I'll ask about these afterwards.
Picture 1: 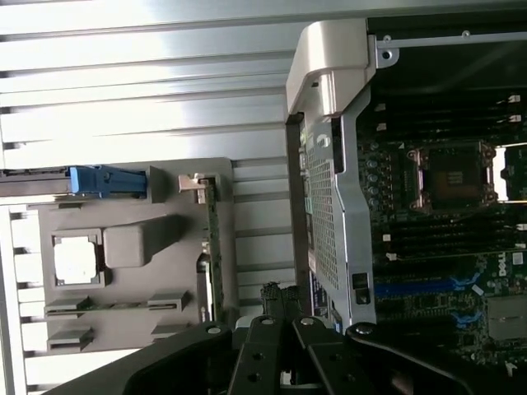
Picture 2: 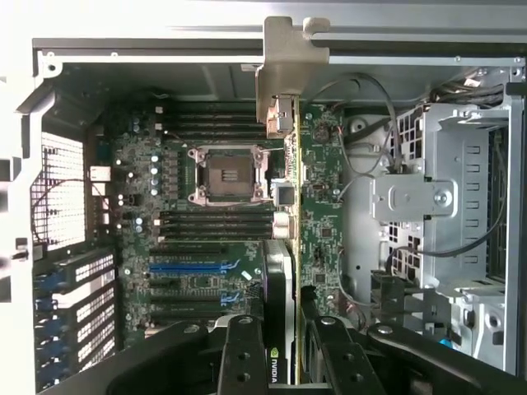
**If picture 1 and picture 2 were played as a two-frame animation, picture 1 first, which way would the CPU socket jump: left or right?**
Left

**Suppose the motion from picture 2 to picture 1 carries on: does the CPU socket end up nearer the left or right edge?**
Right

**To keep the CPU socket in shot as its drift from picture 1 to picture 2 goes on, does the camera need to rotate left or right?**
Left

